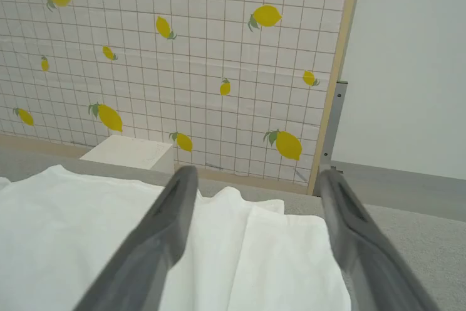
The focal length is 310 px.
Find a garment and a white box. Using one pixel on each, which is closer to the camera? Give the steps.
Garment: pixel (2, 262), depth: about 29.9 cm
White box: pixel (127, 151), depth: about 96.5 cm
Compare the depths: 29.9 < 96.5
Answer: garment
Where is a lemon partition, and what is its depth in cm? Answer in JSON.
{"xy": [158, 67], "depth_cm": 90.8}
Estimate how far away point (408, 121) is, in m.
1.00
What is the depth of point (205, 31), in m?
0.83
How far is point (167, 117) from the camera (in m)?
0.98
